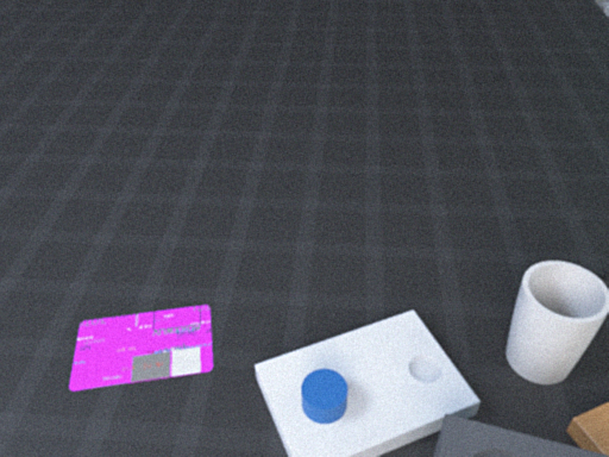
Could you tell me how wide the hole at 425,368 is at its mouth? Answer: About 0.8 inches
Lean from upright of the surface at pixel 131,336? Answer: About 90 degrees
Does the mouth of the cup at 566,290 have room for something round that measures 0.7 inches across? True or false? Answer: True
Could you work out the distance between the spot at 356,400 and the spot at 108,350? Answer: About 6.3 inches
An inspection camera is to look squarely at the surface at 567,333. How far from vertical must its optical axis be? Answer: About 88 degrees
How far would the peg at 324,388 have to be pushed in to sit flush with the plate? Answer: About 0.6 inches
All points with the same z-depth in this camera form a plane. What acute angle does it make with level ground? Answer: About 49 degrees
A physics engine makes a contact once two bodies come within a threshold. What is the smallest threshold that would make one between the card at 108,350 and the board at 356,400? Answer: About 1.1 inches
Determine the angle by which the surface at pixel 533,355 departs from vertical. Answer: About 4 degrees
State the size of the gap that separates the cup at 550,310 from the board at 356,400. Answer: About 1.5 inches
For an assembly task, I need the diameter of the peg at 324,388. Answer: About 1.0 inches
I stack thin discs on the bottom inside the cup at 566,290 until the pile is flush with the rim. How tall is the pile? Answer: About 2.3 inches
